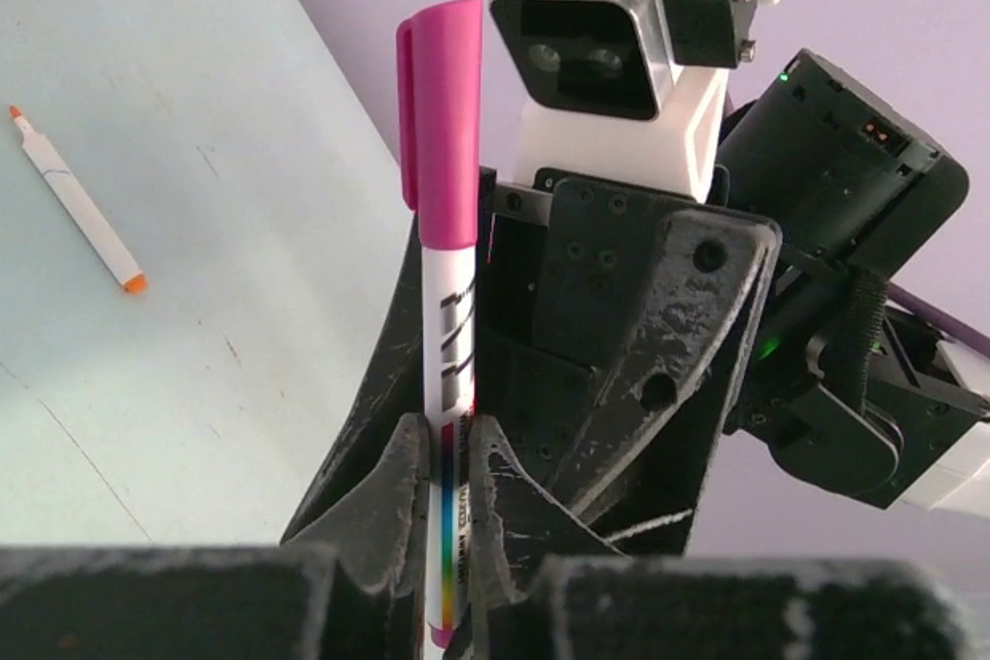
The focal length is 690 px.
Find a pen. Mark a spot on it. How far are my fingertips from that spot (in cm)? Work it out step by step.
Where the fingertips would meet: at (451, 430), depth ~ 14.9 cm
Pen: at (88, 219), depth ~ 35.8 cm
Forward = object depth - fingertip depth = 35.8 - 14.9 = 20.9 cm
Right of the fingertips ~ -19.4 cm
Down from the fingertips ~ -8.5 cm
Straight-line distance = sqrt(forward**2 + right**2 + down**2) = sqrt(20.9**2 + (-19.4)**2 + (-8.5)**2) = 29.8 cm
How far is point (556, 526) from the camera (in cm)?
8.7
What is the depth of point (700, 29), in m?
0.159
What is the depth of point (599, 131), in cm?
18.6
